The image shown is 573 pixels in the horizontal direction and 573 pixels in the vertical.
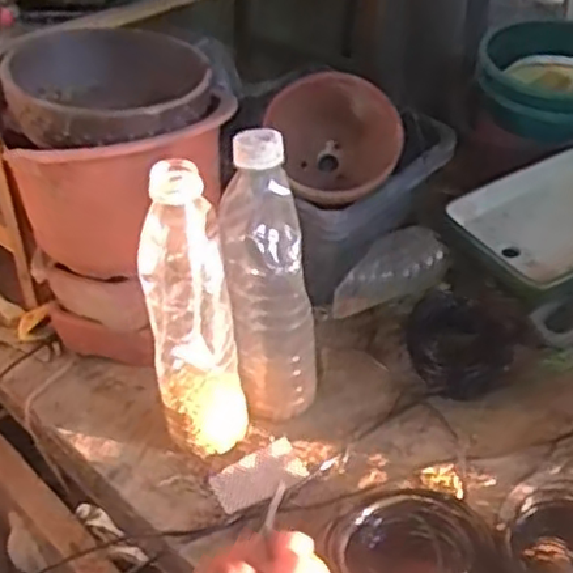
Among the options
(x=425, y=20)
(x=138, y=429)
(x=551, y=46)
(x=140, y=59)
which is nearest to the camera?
(x=138, y=429)

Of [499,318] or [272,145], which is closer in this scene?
[272,145]

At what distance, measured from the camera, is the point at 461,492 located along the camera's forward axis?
0.565m

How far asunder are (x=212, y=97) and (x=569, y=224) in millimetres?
335

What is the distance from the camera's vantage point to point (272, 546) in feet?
1.140

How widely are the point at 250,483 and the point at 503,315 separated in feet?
0.907

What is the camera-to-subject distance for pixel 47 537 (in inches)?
25.48

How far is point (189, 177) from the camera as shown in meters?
0.518

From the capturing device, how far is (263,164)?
21.29 inches

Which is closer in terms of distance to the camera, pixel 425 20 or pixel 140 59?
pixel 140 59

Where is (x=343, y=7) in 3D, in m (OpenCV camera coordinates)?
(0.066, -0.326, 1.043)

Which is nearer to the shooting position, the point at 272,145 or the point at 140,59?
the point at 272,145

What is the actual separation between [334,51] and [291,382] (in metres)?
0.588

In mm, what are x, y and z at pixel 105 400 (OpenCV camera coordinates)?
(-141, 89, 654)

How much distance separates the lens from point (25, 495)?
0.656 metres

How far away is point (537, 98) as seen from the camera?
0.824m

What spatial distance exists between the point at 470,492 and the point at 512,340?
0.185 meters

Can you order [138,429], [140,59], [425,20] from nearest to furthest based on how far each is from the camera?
[138,429] < [140,59] < [425,20]

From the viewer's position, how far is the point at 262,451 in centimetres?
59.8

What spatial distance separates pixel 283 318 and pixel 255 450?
0.100 m

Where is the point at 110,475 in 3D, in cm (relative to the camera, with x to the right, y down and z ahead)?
(-12.3, 13.2, 58.5)

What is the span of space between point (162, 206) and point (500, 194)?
0.362 meters

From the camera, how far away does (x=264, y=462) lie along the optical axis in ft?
1.934
